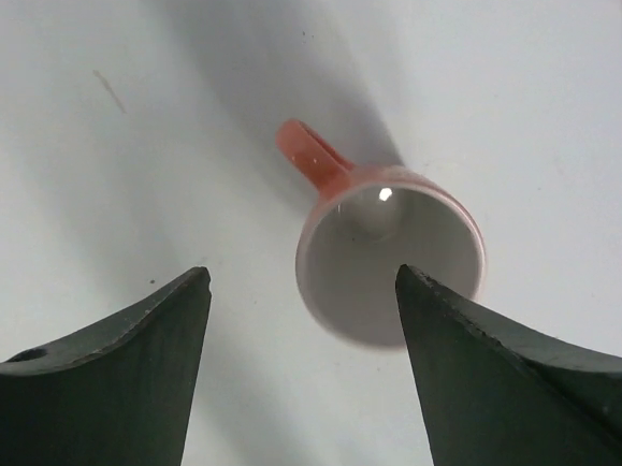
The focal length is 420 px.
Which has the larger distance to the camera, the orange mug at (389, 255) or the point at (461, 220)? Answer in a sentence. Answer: The orange mug at (389, 255) sits farther back.
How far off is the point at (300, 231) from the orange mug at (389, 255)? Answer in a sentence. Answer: They're about 53 mm apart.
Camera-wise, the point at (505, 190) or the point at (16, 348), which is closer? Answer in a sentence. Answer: That's the point at (505, 190).
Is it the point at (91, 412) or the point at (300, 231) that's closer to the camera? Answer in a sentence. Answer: The point at (91, 412) is nearer.
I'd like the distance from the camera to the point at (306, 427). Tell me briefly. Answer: Estimated at 293 mm.
